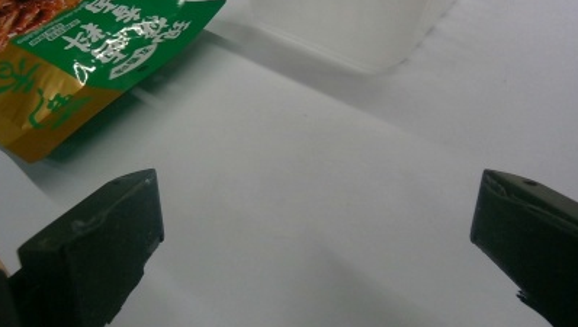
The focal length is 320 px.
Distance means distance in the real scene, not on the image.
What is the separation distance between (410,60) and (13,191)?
0.857ft

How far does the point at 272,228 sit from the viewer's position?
15.8 centimetres

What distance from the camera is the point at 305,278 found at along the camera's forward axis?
0.145 m

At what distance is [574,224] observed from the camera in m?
0.062

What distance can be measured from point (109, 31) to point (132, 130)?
0.091 m

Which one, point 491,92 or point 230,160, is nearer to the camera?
point 230,160

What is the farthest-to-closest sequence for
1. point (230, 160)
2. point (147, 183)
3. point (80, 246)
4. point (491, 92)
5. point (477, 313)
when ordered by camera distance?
1. point (491, 92)
2. point (230, 160)
3. point (477, 313)
4. point (147, 183)
5. point (80, 246)

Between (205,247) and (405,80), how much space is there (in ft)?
0.548

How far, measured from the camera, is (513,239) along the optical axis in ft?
0.243

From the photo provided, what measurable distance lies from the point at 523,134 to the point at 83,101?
0.266m

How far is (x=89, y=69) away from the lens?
21.2 cm

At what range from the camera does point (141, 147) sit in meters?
0.188

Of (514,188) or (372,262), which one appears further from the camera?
(372,262)

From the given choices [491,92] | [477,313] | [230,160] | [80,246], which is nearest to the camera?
[80,246]

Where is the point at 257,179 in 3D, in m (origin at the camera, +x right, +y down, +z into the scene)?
(-0.017, 0.009, 0.174)

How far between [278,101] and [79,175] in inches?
4.92

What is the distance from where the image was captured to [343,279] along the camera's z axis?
0.144 m

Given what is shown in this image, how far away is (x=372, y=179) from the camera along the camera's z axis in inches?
6.80

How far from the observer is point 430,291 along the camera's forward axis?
14.1cm

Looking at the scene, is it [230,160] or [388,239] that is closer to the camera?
[388,239]

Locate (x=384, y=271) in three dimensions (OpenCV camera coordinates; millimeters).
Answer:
(44, 50, 146)

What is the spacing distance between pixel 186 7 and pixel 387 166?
19.2 centimetres

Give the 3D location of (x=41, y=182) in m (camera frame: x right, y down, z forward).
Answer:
(-0.138, 0.011, 0.175)
